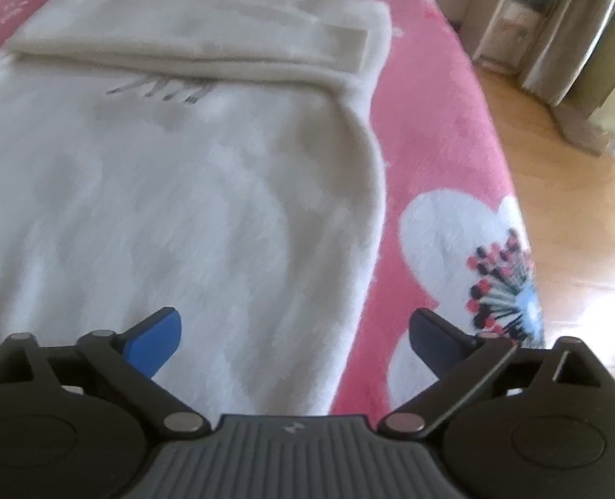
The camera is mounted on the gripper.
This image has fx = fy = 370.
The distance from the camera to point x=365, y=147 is 270 millimeters.
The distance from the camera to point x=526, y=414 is 56 millimeters.
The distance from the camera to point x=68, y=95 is 275 millimeters.
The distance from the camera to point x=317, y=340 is 205 millimeters.
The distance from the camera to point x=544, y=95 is 1312 millimeters.
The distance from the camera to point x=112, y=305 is 197 millimeters.
